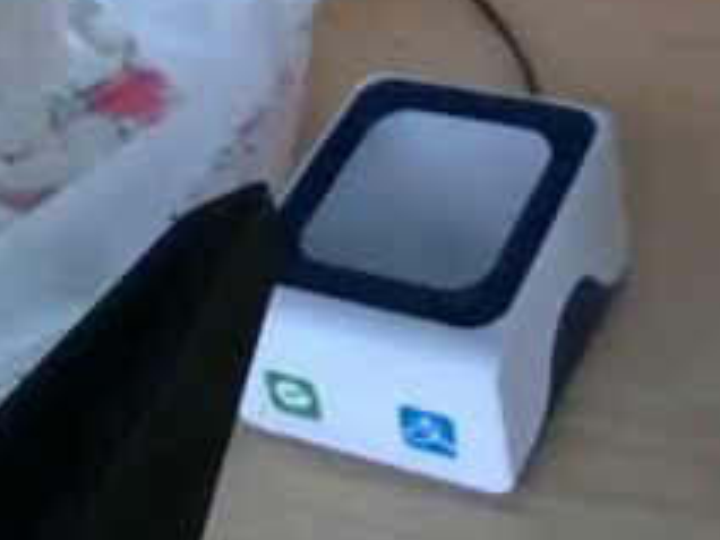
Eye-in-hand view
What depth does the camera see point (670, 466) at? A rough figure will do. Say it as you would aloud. Thirty-three centimetres.
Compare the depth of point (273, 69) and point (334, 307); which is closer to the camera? Point (334, 307).
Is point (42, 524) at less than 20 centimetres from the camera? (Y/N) Y.
